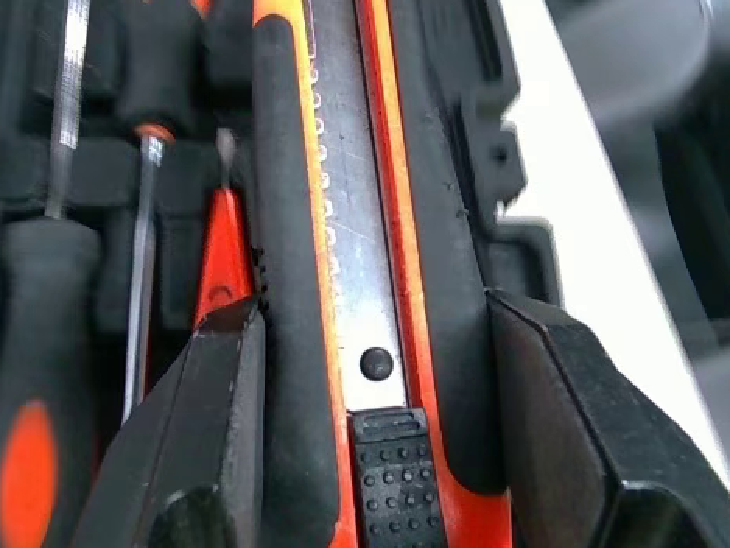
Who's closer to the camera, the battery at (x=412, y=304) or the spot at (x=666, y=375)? battery not visible
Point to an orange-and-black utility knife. (x=358, y=295)
